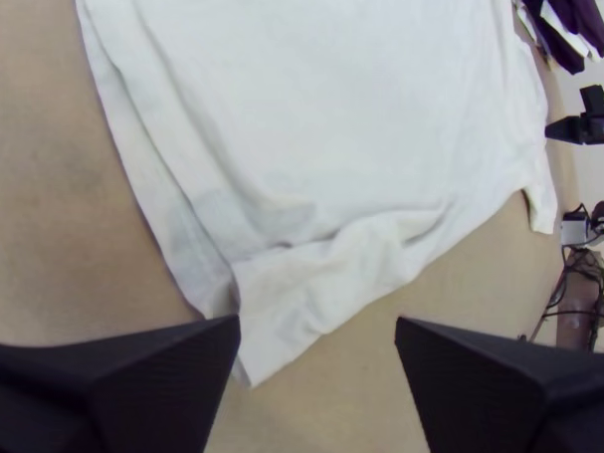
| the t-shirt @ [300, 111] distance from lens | 19 cm |
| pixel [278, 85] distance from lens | 18 cm |
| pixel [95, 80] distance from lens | 13 cm |
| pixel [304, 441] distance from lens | 19 cm |
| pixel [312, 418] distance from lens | 19 cm |
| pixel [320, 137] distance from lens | 20 cm |
